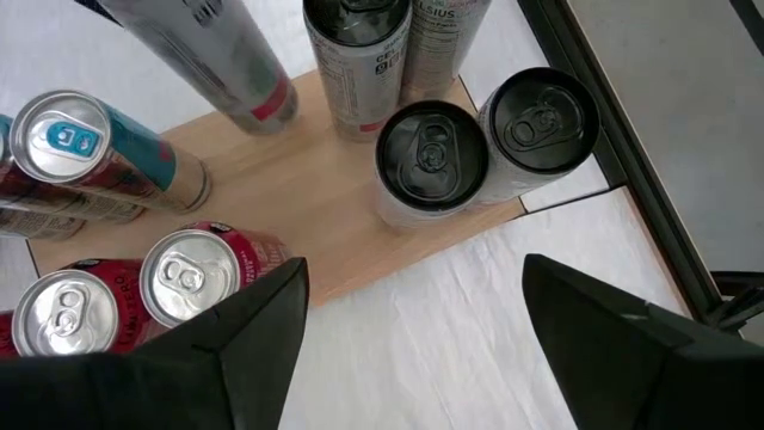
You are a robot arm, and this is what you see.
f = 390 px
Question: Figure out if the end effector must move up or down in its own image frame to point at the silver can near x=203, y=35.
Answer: Up

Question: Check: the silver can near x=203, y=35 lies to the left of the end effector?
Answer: Yes

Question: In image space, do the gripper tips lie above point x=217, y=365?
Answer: Yes

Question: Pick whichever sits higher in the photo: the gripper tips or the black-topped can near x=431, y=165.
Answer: The black-topped can near x=431, y=165

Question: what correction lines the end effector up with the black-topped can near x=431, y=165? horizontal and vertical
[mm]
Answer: Right 13mm / up 14mm

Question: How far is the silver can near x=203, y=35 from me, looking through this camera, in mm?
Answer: 184mm

